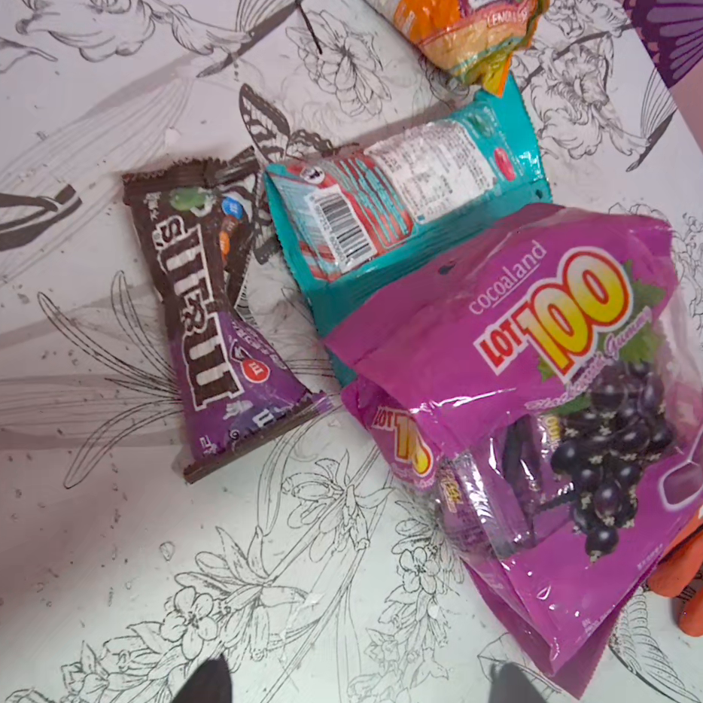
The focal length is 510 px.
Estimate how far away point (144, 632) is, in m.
0.19
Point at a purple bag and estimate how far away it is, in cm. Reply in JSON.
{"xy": [534, 403], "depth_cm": 17.9}
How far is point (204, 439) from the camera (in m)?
0.20
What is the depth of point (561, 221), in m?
0.20
